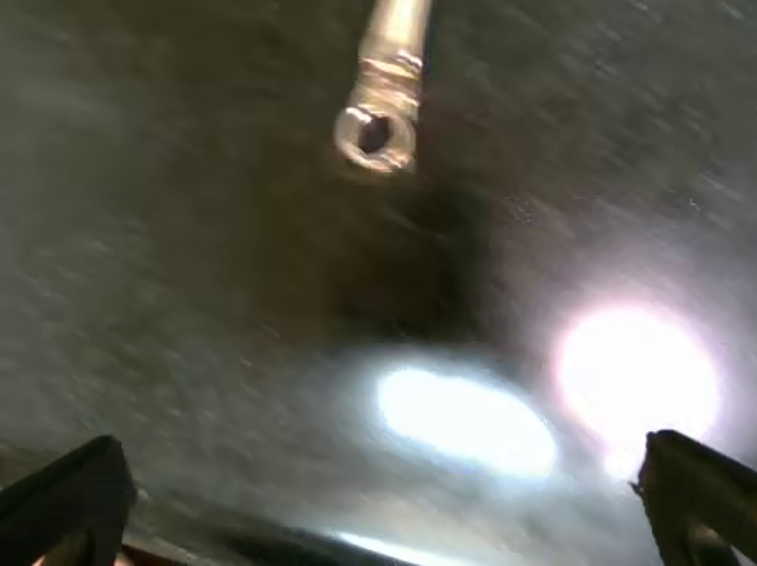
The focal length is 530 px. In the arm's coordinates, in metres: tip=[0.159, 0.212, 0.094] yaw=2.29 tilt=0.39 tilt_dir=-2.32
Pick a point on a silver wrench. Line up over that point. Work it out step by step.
Silver wrench: at (375, 133)
Where the gripper would land: (400, 354)
Gap right in the image ≈ -0.009 m
Gap up in the image ≈ 0.075 m
Image right, in the arm's axes = (cos(yaw), sin(yaw)) = (cos(2.29), sin(2.29)) = (-0.659, 0.752)
Image up, in the arm's axes = (-sin(yaw), cos(yaw)) = (-0.752, -0.659)
Move = gap right * image right + gap up * image up = -0.009 * (-0.659, 0.752) + 0.075 * (-0.752, -0.659) = (-0.050, -0.056) m
Target = tip + move = (0.159, 0.212) + (-0.050, -0.056) = (0.109, 0.156) m
Length of the move = sqrt((-0.050)^2 + (-0.056)^2) = 0.075 m
Lined up before the move (within 0.02 m)? 0.075 >= 0.02, so no
